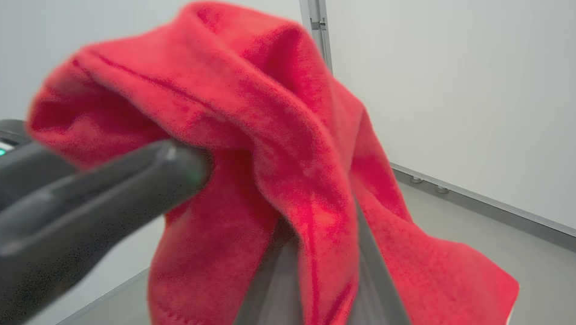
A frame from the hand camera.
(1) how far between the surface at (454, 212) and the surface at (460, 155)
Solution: Straight line: 17.5 centimeters.
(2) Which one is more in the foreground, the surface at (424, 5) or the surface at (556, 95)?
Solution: That would be the surface at (556, 95).
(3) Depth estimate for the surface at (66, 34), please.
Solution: Maybe 50.4 centimeters.
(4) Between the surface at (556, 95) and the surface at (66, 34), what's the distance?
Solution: approx 86.9 centimeters
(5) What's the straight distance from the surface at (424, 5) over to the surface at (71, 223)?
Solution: They're about 72.4 centimeters apart.
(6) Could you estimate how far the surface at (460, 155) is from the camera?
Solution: 69.6 centimeters from the camera.
